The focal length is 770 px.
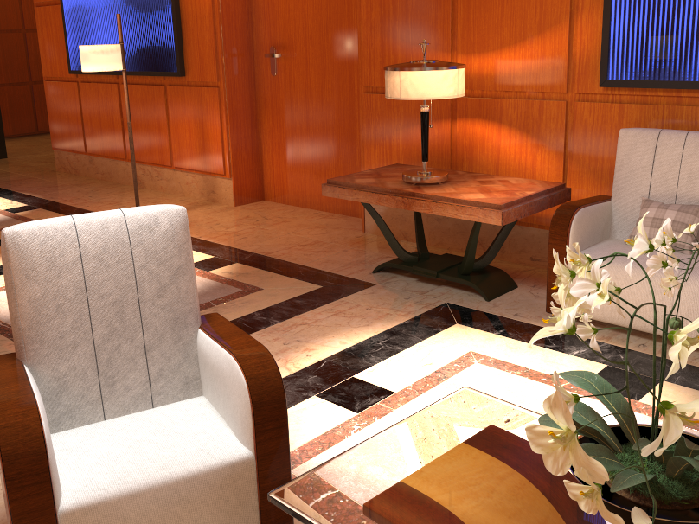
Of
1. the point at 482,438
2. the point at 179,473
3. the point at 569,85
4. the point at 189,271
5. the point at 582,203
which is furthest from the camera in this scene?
the point at 569,85

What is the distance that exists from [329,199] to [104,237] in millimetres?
4206

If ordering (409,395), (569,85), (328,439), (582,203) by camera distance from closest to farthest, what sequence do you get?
(328,439) → (409,395) → (582,203) → (569,85)

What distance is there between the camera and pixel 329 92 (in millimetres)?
6114

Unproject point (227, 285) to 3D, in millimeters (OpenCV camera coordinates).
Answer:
(-738, 144, 4647)

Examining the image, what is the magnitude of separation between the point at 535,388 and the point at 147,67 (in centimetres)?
515

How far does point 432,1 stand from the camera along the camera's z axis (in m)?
4.82

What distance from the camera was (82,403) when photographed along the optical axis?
2265mm

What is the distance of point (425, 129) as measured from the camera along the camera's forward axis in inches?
172

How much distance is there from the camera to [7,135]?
11.8 m

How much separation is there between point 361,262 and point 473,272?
871 millimetres

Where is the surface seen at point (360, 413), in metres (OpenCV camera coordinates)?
(0.04, 0.60, 3.07)

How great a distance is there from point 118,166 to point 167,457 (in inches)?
250

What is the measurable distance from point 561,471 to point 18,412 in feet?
4.37

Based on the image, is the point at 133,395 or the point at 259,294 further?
the point at 259,294

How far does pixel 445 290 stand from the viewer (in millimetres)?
4447

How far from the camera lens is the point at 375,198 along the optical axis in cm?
437

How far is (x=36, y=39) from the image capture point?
1189 centimetres

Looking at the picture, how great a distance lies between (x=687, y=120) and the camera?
3.96 meters

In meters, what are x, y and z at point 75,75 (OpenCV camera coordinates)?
(-2.91, -1.98, 8.00)

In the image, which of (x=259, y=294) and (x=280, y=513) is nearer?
(x=280, y=513)

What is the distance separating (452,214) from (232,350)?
208cm

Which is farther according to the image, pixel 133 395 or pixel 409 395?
pixel 409 395
